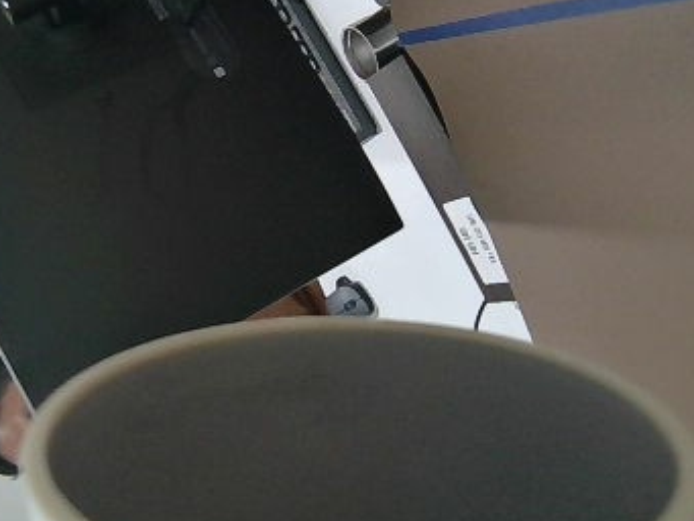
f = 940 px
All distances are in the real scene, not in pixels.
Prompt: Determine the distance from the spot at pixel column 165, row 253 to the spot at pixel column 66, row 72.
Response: My estimate is 15.7cm.

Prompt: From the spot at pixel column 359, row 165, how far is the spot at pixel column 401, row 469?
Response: Somewhere around 59.9cm.

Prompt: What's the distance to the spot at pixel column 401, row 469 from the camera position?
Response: About 15.7cm.

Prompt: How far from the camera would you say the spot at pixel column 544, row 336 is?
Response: Looks like 73.0cm.

